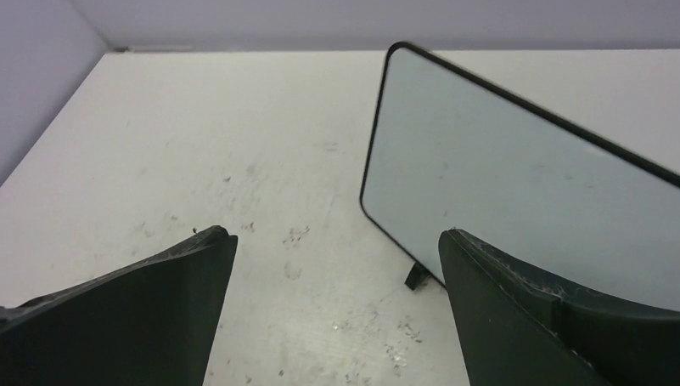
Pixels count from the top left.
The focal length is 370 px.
Q1. From where the camera is, is point (522, 144) the more distant one compared to point (154, 156)? True or false?
A1. false

Q2. What is the Euclidean distance between point (247, 280) and point (529, 54)? No need to be exact.
A2. about 51cm

Q3. please estimate depth for point (272, 303)
No need to be exact.
A3. about 44cm

